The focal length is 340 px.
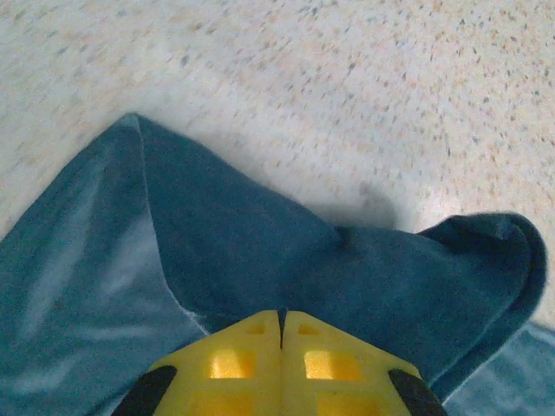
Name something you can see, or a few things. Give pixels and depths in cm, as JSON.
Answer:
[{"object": "cloth", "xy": [243, 251], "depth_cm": 19.5}]

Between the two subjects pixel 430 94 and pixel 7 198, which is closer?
pixel 7 198

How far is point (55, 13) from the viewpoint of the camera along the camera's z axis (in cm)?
17.0

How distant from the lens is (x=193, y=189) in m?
0.191

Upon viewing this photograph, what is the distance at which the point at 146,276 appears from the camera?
0.196m

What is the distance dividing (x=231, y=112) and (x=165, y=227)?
0.247 feet

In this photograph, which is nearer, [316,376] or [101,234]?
[316,376]

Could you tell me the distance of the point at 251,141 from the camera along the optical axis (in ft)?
0.641

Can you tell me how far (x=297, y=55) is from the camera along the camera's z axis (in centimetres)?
19.2

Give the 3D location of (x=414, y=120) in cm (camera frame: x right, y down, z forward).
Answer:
(8.5, -5.4, 20.9)

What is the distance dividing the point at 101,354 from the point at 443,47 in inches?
10.91

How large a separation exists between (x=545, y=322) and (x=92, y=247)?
1.035 feet

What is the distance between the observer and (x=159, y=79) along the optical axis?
0.183 meters

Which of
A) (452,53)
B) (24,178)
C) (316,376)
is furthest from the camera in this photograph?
(452,53)

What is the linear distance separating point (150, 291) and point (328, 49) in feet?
0.573

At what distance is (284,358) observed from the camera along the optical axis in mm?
68

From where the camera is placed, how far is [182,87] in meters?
0.185

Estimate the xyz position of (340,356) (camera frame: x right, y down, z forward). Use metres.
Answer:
(0.013, 0.031, 0.070)
